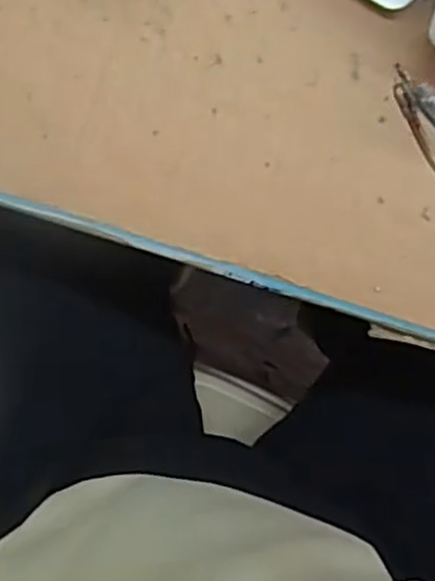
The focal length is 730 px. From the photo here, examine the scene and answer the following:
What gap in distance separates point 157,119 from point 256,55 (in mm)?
62

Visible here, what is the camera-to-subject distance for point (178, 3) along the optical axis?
1.227 ft

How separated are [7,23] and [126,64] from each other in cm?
6.7

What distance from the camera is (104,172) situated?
368mm

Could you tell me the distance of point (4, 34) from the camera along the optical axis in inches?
14.49

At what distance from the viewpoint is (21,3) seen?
370mm

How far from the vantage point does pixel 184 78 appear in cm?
37.3

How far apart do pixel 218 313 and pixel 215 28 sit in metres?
0.730

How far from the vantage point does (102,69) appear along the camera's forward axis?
14.57 inches

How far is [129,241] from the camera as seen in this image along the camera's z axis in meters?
0.370

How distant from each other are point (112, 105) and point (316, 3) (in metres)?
0.119

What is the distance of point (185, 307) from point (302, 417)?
504mm

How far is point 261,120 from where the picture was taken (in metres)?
0.375

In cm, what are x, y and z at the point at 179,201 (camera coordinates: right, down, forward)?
(-2.0, -4.6, 37.1)

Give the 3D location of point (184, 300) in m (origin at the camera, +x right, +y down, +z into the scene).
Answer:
(-0.050, 0.013, 1.082)

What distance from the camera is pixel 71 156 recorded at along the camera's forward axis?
0.368 metres

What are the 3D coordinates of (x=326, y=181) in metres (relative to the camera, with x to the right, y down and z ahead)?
(0.055, -0.056, 0.375)

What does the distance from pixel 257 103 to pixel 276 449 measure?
0.308 meters
